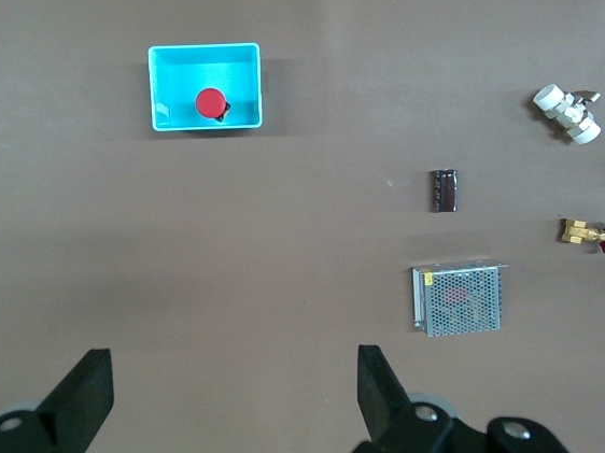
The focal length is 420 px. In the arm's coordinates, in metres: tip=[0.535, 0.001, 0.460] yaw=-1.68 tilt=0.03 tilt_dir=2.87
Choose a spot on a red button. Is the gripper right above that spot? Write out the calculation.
Red button: pixel (211, 103)
Spot straight below the gripper: (259, 202)
Offset right in the image ≈ -0.058 m
Offset up in the image ≈ 0.140 m
Image right, in the arm's axes = (cos(yaw), sin(yaw)) = (cos(-1.68), sin(-1.68)) = (-0.109, -0.994)
Image up, in the arm's axes = (-sin(yaw), cos(yaw)) = (0.994, -0.109)
Move = offset right * image right + offset up * image up = -0.058 * (-0.109, -0.994) + 0.140 * (0.994, -0.109) = (0.145, 0.042) m
Target = tip + move = (0.535, 0.001) + (0.145, 0.042) = (0.680, 0.043) m
Length of the move = sqrt(0.145^2 + 0.042^2) = 0.151 m
Lined up (within 0.02 m)? 0.151 >= 0.02, so no
